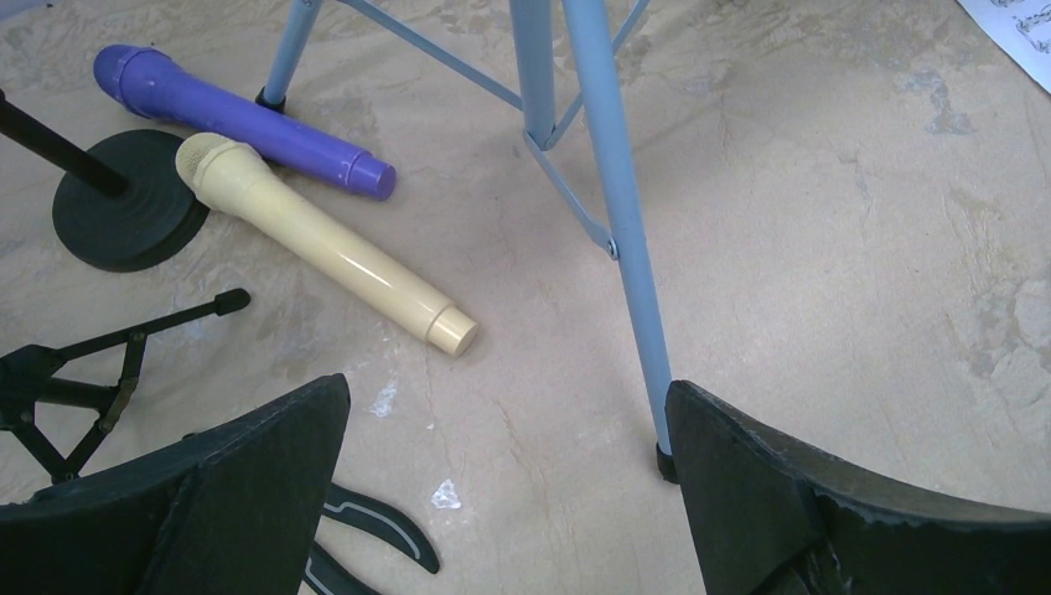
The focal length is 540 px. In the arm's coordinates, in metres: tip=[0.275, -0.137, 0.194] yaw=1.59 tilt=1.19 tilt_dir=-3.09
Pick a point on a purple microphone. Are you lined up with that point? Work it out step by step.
Purple microphone: at (140, 77)
Spot straight below the gripper: (545, 446)
Offset right in the picture ≈ -0.282 m
Offset up in the picture ≈ 0.246 m
Picture right, in the arm's axes = (cos(yaw), sin(yaw)) = (cos(1.59), sin(1.59)) = (-0.019, 1.000)
Picture up, in the arm's axes = (-sin(yaw), cos(yaw)) = (-1.000, -0.019)
Move = offset right · picture right + offset up · picture up = -0.282 · (-0.019, 1.000) + 0.246 · (-1.000, -0.019) = (-0.241, -0.287) m
New position = tip + move = (0.275, -0.137) + (-0.241, -0.287) = (0.034, -0.424) m
Distance to move = √((-0.241)² + (-0.287)²) = 0.375 m
Lined up (within 0.02 m)? 0.375 ≥ 0.02, so no
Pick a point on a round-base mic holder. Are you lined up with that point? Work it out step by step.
Round-base mic holder: at (125, 229)
Spot straight below the gripper: (545, 446)
Offset right in the picture ≈ -0.288 m
Offset up in the picture ≈ 0.142 m
Picture right, in the arm's axes = (cos(yaw), sin(yaw)) = (cos(1.59), sin(1.59)) = (-0.019, 1.000)
Picture up, in the arm's axes = (-sin(yaw), cos(yaw)) = (-1.000, -0.019)
Move = offset right · picture right + offset up · picture up = -0.288 · (-0.019, 1.000) + 0.142 · (-1.000, -0.019) = (-0.137, -0.291) m
New position = tip + move = (0.275, -0.137) + (-0.137, -0.291) = (0.138, -0.428) m
Distance to move = √((-0.137)² + (-0.291)²) = 0.322 m
Lined up (within 0.02 m)? 0.322 ≥ 0.02, so no
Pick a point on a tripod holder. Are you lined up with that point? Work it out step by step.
Tripod holder: at (31, 365)
Spot straight below the gripper: (545, 446)
Offset right in the picture ≈ -0.255 m
Offset up in the picture ≈ 0.032 m
Picture right, in the arm's axes = (cos(yaw), sin(yaw)) = (cos(1.59), sin(1.59)) = (-0.019, 1.000)
Picture up, in the arm's axes = (-sin(yaw), cos(yaw)) = (-1.000, -0.019)
Move = offset right · picture right + offset up · picture up = -0.255 · (-0.019, 1.000) + 0.032 · (-1.000, -0.019) = (-0.027, -0.256) m
New position = tip + move = (0.275, -0.137) + (-0.027, -0.256) = (0.248, -0.393) m
Distance to move = √((-0.027)² + (-0.256)²) = 0.257 m
Lined up (within 0.02 m)? 0.257 ≥ 0.02, so no
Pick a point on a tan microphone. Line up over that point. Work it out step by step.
Tan microphone: at (221, 166)
Spot straight below the gripper: (545, 446)
Offset right in the picture ≈ -0.208 m
Offset up in the picture ≈ 0.172 m
Picture right, in the arm's axes = (cos(yaw), sin(yaw)) = (cos(1.59), sin(1.59)) = (-0.019, 1.000)
Picture up, in the arm's axes = (-sin(yaw), cos(yaw)) = (-1.000, -0.019)
Move = offset right · picture right + offset up · picture up = -0.208 · (-0.019, 1.000) + 0.172 · (-1.000, -0.019) = (-0.168, -0.211) m
New position = tip + move = (0.275, -0.137) + (-0.168, -0.211) = (0.107, -0.348) m
Distance to move = √((-0.168)² + (-0.211)²) = 0.270 m
Lined up before the move (within 0.02 m)? 0.270 ≥ 0.02, so no
